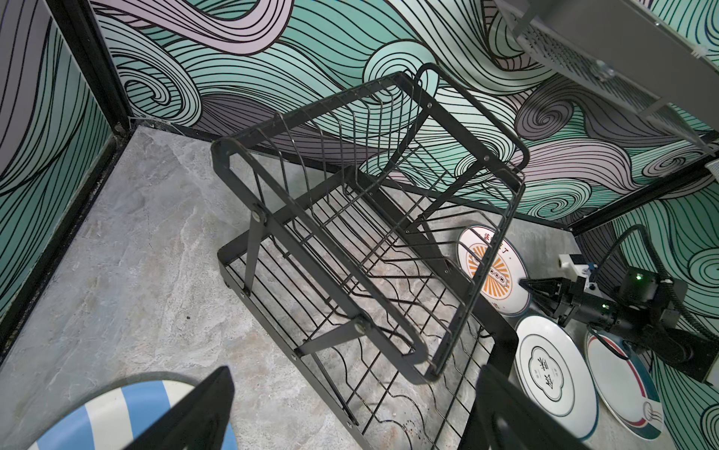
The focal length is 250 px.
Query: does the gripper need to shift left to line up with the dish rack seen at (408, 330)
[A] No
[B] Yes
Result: A
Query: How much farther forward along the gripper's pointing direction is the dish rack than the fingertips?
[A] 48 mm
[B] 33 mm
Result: B
